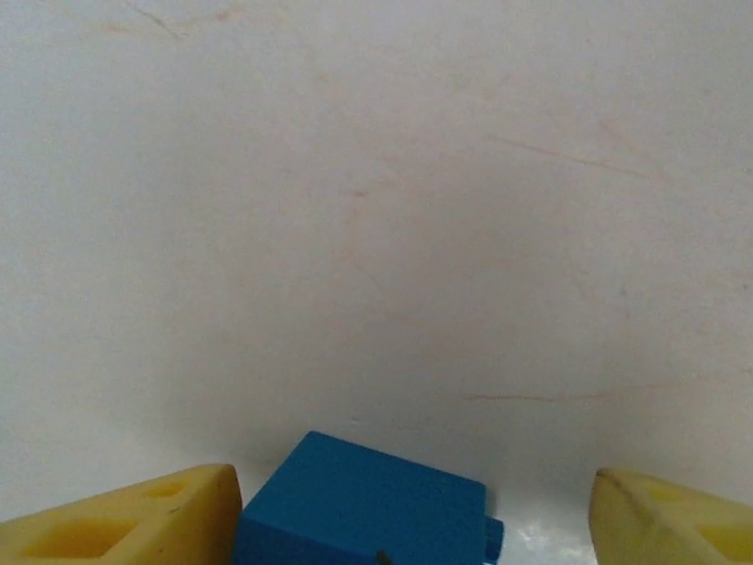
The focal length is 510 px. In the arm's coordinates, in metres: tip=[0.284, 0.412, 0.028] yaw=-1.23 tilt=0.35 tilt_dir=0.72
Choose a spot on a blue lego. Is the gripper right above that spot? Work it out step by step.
Blue lego: pixel (357, 533)
Spot straight below the gripper: (418, 492)
Offset right in the image ~ -0.008 m
Offset up in the image ~ 0.001 m
Image right, in the arm's axes = (cos(yaw), sin(yaw)) = (cos(-1.23), sin(-1.23)) = (0.334, -0.942)
Image up, in the arm's axes = (-sin(yaw), cos(yaw)) = (0.942, 0.334)
Move = offset right * image right + offset up * image up = -0.008 * (0.334, -0.942) + 0.001 * (0.942, 0.334) = (-0.002, 0.008) m
Goal = tip + move = (0.284, 0.412) + (-0.002, 0.008) = (0.282, 0.420) m
Length of the move = sqrt((-0.002)**2 + 0.008**2) = 0.008 m
Lined up (within 0.02 m)? 0.008 < 0.02, so yes
